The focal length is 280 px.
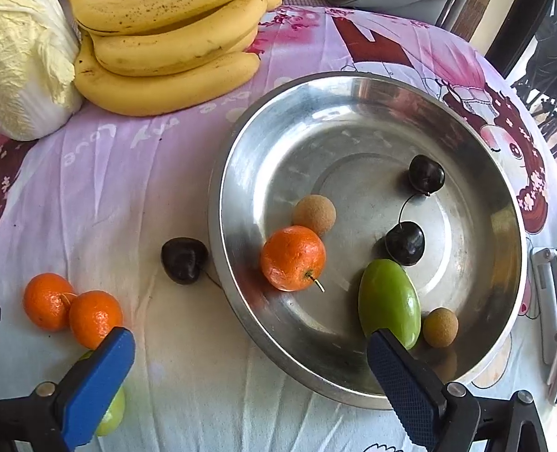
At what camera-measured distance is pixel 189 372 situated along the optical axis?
0.471 feet

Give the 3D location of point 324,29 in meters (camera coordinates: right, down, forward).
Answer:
(0.062, -0.241, 0.283)

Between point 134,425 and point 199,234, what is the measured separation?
5.28 inches

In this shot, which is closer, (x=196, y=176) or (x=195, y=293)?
(x=195, y=293)

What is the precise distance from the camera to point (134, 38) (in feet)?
0.557

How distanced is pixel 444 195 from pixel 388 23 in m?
0.286

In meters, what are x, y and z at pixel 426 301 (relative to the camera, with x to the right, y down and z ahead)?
(0.104, 0.050, 0.172)

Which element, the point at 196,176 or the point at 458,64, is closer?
the point at 196,176

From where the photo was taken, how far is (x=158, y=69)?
0.185 m

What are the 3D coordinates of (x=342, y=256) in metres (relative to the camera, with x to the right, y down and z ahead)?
(0.042, 0.019, 0.181)

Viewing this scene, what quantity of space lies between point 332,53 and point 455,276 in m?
0.246

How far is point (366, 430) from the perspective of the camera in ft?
0.439

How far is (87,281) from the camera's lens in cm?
16.1

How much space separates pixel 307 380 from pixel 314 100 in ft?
0.621

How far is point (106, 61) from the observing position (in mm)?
168

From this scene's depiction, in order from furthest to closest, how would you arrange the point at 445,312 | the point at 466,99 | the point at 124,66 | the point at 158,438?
the point at 466,99 → the point at 124,66 → the point at 445,312 → the point at 158,438

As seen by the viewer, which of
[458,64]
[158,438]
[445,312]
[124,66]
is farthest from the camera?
[458,64]

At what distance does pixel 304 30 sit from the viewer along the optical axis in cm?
27.9

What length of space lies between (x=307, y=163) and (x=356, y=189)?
4.0 centimetres

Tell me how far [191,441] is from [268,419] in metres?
0.049

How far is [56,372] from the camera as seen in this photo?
5.17 inches

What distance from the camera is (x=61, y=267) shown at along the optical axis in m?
0.161

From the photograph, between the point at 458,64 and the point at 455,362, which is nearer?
the point at 455,362
